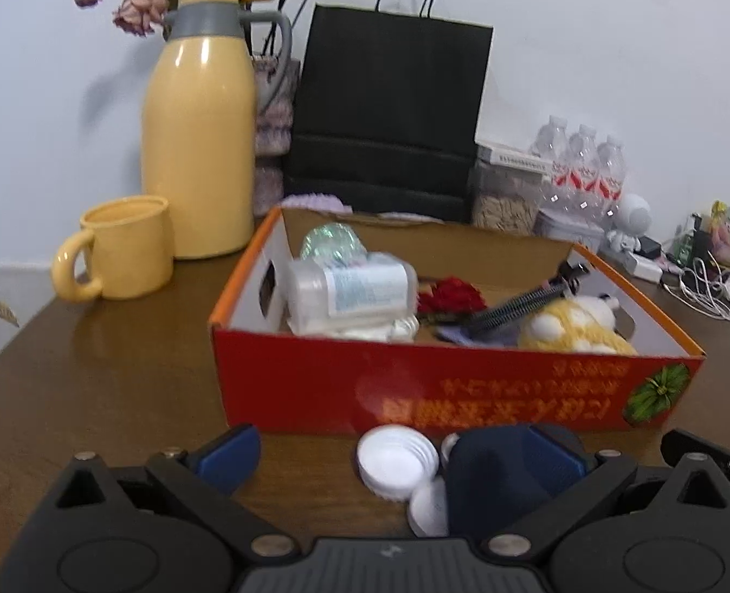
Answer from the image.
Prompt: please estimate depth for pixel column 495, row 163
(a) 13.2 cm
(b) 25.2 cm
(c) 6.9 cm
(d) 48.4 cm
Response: d

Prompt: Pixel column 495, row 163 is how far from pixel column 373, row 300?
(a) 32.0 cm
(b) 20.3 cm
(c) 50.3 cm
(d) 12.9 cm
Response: a

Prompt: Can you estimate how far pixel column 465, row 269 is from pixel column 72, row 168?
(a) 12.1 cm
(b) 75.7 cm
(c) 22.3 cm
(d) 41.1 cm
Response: b

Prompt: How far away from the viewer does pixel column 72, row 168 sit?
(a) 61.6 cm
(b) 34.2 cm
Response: a

